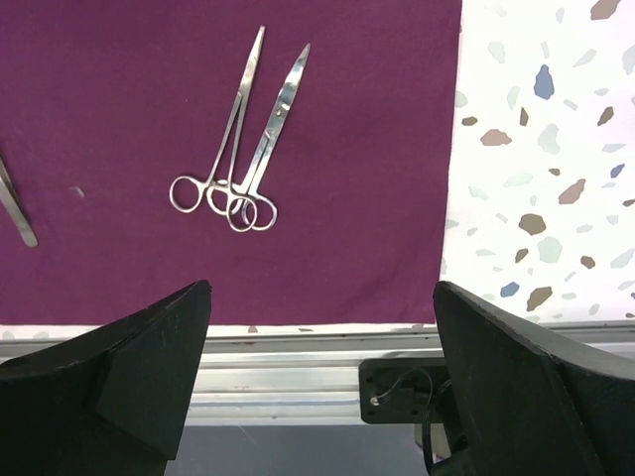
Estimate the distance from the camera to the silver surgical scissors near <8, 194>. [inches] 11.8 inches.
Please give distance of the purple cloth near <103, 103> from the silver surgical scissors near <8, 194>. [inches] About 4.4 inches.
